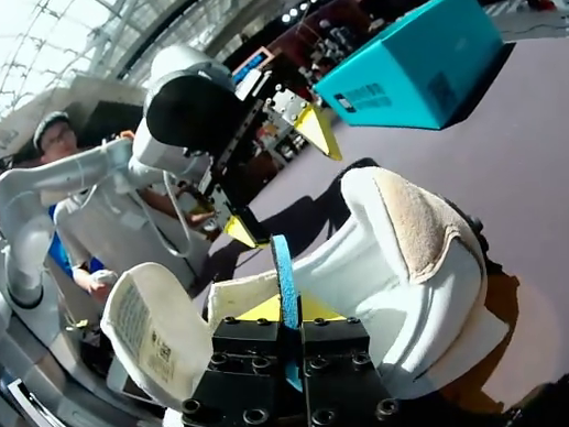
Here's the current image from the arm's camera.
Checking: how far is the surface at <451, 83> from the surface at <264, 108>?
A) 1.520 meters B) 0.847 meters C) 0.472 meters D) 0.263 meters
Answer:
D
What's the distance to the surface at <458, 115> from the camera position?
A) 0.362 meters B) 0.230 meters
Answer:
B
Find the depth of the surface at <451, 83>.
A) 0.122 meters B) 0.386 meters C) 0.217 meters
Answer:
C
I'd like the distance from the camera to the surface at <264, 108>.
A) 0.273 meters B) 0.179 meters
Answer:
B
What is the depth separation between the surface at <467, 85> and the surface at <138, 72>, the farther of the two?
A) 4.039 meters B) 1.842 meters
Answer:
A
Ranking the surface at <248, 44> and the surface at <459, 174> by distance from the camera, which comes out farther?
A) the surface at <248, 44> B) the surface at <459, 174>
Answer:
A
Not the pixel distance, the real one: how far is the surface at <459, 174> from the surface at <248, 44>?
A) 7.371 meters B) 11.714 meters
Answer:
A
